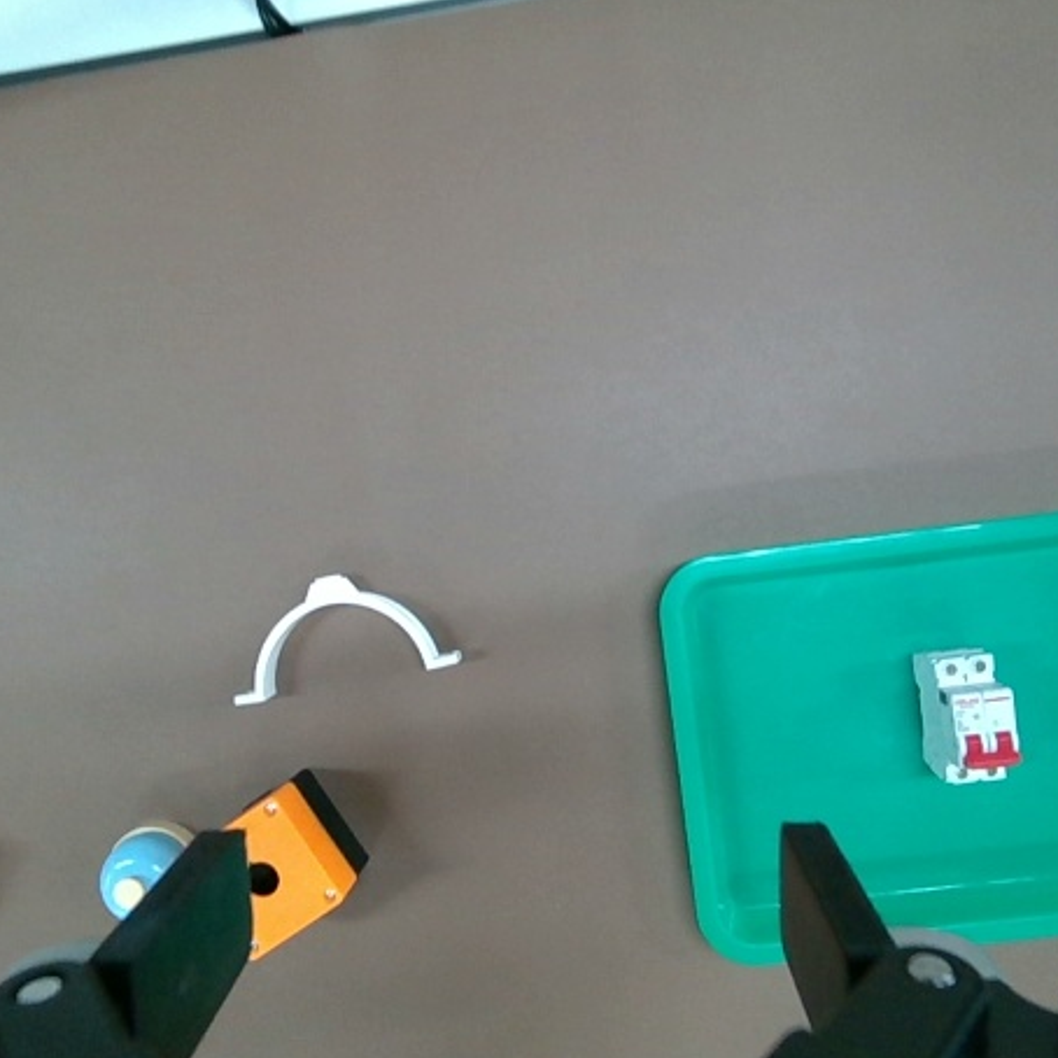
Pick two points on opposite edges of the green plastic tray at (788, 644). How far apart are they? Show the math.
Real size ≈ 26.2 cm
Opposite edges: (920, 529), (969, 936)
Apparent size = sqrt((969 - 920)^2 + (936 - 529)^2) = 410 px
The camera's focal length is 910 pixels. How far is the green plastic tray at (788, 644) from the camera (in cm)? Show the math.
Depth = focal length * real size / apparent size = 910 * 26.2 / 410 = 58.2 cm
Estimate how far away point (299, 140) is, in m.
0.60
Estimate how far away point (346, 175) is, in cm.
60.0
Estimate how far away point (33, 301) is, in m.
0.61
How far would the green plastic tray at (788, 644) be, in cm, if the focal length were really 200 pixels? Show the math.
Depth = focal length * real size / apparent size = 200 * 26.2 / 410 = 12.8 cm
